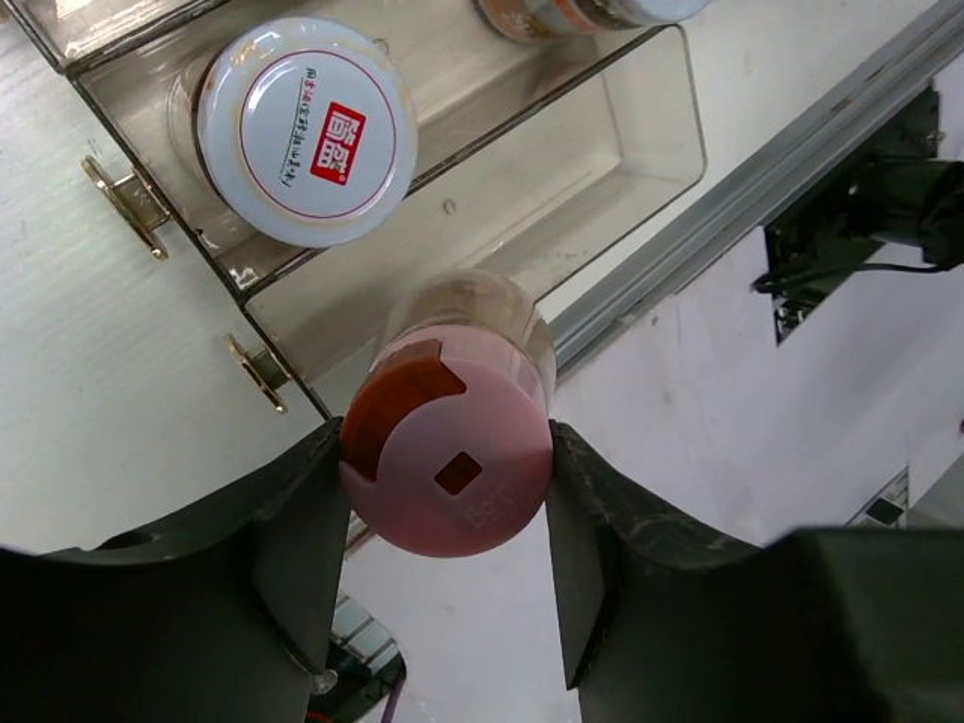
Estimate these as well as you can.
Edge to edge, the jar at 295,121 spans 6 cm.
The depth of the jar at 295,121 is 16 cm.
